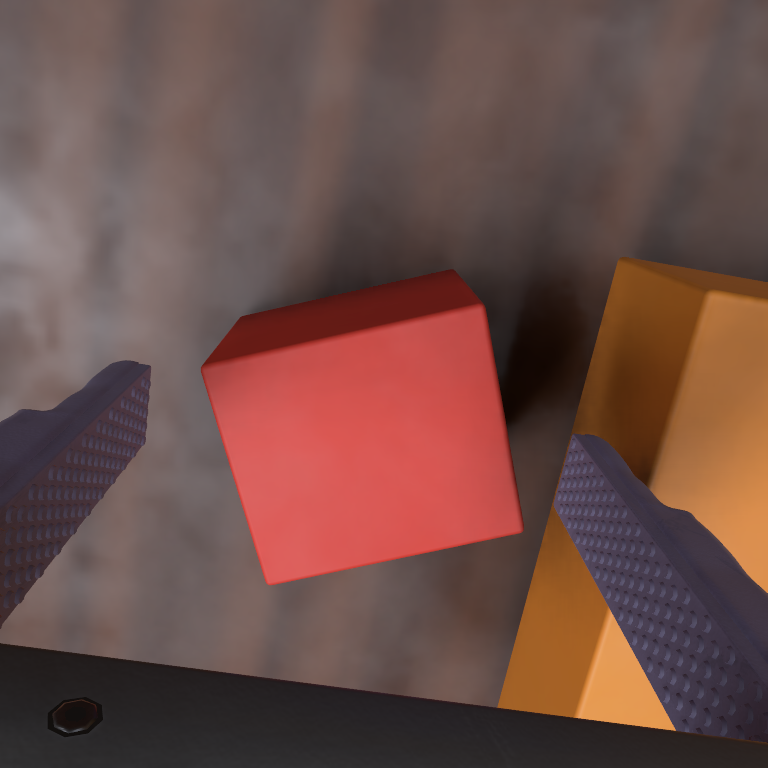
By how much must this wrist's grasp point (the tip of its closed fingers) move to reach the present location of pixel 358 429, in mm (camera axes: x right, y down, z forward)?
(-1, -1, 18)

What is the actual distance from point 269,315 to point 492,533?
4.59 inches

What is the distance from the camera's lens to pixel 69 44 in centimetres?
25.9

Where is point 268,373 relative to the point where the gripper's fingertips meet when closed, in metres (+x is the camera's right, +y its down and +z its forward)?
(-0.028, -0.019, 0.012)

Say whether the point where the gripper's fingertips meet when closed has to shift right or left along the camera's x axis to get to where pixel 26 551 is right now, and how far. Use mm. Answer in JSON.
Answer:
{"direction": "left", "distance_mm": 57}

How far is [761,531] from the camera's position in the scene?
206 mm

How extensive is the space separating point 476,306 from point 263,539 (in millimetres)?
103

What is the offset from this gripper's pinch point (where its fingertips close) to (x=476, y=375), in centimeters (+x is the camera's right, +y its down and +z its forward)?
(3.6, -1.8, 1.4)

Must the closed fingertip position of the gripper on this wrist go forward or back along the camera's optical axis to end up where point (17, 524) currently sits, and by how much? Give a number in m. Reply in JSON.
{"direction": "back", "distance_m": 0.083}

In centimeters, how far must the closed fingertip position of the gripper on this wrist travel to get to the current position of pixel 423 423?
2.7

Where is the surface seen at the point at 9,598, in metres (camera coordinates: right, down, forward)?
(-0.065, 0.037, 0.125)

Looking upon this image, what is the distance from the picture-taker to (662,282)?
0.698ft

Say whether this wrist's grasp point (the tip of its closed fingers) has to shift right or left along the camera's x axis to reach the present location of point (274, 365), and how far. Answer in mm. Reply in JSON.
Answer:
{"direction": "left", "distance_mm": 27}

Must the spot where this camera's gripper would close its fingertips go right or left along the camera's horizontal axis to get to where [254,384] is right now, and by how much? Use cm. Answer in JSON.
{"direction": "left", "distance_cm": 3.3}

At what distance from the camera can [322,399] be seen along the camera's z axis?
22.2cm

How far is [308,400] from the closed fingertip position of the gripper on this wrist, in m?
0.024

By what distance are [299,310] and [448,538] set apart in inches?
3.98

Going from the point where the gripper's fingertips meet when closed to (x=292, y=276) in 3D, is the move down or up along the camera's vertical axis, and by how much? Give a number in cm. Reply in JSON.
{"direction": "up", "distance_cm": 5.8}

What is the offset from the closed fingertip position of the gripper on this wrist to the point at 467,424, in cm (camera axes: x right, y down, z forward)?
(3.3, -0.3, 1.9)

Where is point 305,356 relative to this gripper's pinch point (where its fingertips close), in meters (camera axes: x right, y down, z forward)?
(-0.017, -0.024, 0.011)
